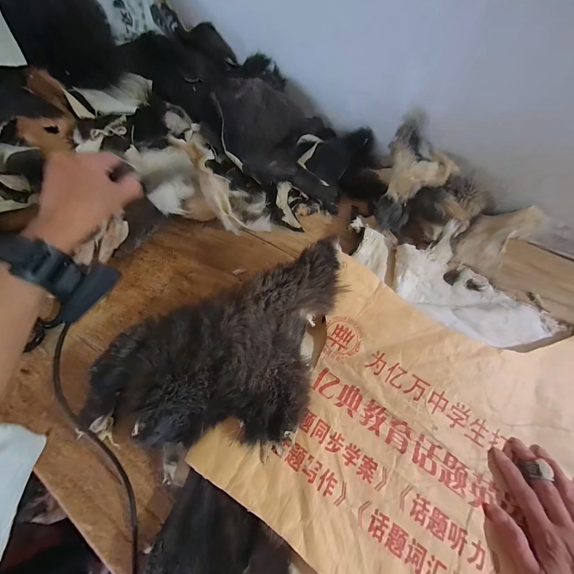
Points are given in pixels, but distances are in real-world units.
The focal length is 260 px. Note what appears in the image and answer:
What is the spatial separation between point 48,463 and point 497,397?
1.779 feet

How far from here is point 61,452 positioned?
304 mm

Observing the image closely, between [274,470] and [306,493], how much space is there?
0.127 feet

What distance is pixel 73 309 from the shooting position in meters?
0.269

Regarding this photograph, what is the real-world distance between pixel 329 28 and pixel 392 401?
25.50 inches

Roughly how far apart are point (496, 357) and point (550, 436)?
10.1cm

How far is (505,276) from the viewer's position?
0.420 metres

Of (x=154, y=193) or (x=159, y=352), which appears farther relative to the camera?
(x=154, y=193)

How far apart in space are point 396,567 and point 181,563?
0.204 m

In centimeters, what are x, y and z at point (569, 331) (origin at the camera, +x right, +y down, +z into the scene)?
(39.9, 6.2, 36.4)

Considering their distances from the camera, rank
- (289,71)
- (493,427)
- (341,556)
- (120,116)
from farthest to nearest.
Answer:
1. (289,71)
2. (120,116)
3. (493,427)
4. (341,556)

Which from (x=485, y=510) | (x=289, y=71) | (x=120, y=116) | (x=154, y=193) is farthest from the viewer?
(x=289, y=71)

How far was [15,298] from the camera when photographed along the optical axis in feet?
0.713

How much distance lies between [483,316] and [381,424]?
0.714ft

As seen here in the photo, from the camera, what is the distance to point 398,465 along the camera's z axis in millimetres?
288

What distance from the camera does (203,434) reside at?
29.2 centimetres

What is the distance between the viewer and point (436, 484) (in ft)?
0.923

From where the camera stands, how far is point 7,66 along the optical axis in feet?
1.102

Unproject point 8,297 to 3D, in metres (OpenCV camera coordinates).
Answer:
(-0.231, 0.009, 0.213)

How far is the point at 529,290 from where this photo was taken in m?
0.411

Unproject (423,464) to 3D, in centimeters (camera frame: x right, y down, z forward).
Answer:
(15.3, 20.0, 28.9)

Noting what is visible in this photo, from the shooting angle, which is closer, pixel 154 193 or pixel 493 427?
pixel 493 427

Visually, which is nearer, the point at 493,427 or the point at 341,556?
the point at 341,556
